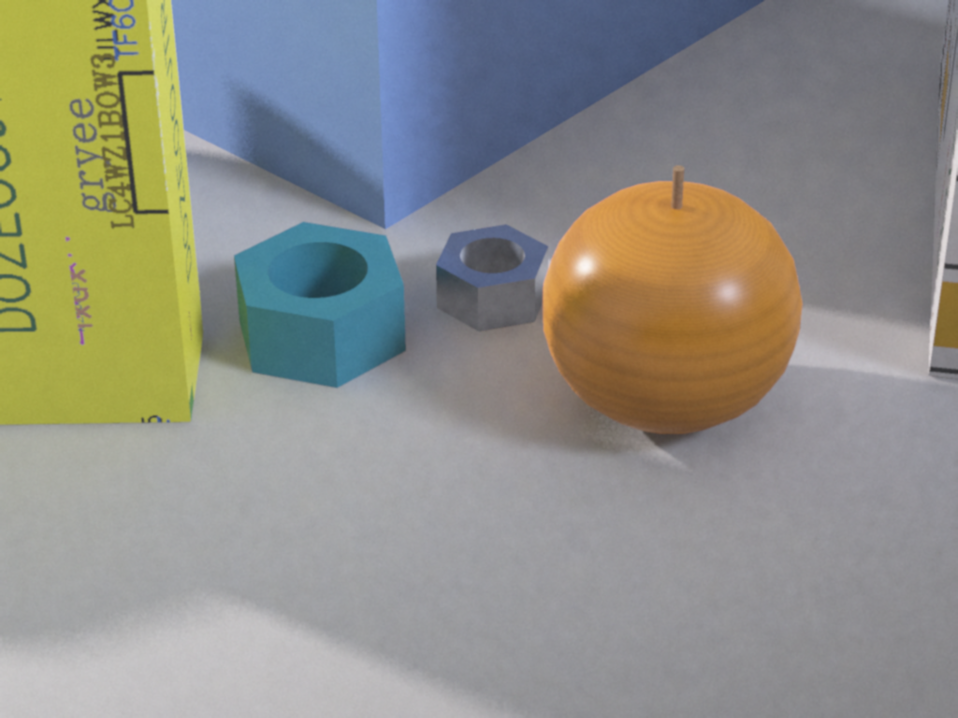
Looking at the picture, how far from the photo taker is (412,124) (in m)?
0.597

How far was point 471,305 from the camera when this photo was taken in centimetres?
56.5

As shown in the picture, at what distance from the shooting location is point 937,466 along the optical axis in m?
0.524

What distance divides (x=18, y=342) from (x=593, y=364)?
0.133 m

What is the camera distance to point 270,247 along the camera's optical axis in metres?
0.563

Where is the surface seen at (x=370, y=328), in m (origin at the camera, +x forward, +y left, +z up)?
(0.548, 0.026, 0.007)

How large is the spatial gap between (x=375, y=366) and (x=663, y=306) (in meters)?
0.089

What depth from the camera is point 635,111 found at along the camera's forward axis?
2.150ft

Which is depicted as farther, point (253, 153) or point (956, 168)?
point (253, 153)

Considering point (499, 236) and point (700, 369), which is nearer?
point (700, 369)

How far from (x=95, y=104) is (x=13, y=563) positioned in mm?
103

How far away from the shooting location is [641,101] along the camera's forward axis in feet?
2.166

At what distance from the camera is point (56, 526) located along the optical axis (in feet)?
1.671

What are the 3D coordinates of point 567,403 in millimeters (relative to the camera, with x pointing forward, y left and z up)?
(544, -21, -11)

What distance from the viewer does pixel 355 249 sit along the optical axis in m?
0.562

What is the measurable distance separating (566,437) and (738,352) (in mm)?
52

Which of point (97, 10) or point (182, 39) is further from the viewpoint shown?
point (182, 39)
